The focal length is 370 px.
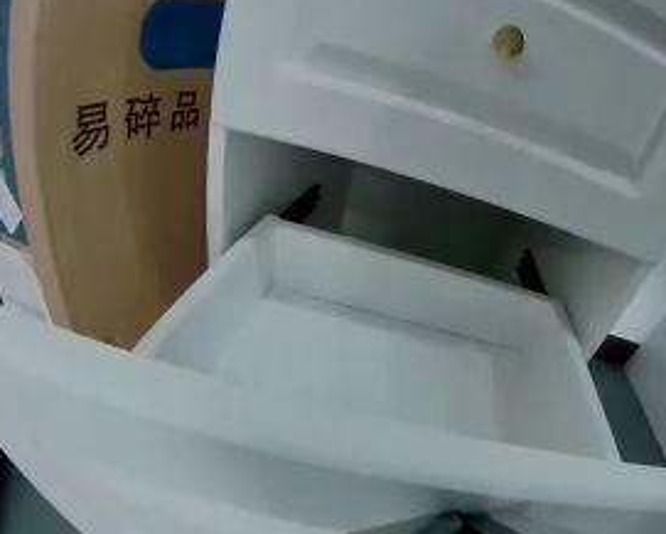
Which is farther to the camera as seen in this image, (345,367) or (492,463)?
(345,367)

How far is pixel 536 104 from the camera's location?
22.2 centimetres

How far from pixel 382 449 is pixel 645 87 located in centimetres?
28.1

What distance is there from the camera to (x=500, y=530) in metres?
0.07

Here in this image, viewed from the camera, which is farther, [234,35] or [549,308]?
[549,308]

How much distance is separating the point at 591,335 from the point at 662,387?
31.43 inches

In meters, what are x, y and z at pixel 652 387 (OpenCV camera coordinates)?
(0.894, 0.323, 0.756)

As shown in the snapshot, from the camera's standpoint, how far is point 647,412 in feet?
2.44

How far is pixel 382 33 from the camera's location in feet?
0.77

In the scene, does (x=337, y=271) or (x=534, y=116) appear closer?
(x=534, y=116)

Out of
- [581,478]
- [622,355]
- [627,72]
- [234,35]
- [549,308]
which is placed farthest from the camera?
[622,355]

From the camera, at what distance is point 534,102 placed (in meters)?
0.22

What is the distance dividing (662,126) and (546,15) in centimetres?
11.4

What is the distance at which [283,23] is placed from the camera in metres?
0.25

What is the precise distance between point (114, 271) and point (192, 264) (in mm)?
120

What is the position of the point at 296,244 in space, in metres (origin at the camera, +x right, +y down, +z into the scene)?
(-0.037, -0.022, 0.387)

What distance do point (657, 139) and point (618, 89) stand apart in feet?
0.16

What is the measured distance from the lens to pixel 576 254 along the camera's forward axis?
14.72 inches

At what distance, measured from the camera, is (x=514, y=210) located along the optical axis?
25.8cm

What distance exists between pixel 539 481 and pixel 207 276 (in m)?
0.28

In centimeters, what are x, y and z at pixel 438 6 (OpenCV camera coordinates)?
(5.6, -17.0, 21.6)

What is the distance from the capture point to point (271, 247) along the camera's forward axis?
39.2 centimetres

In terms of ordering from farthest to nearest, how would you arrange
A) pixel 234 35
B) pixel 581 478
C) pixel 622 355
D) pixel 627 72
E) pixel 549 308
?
1. pixel 622 355
2. pixel 549 308
3. pixel 234 35
4. pixel 627 72
5. pixel 581 478
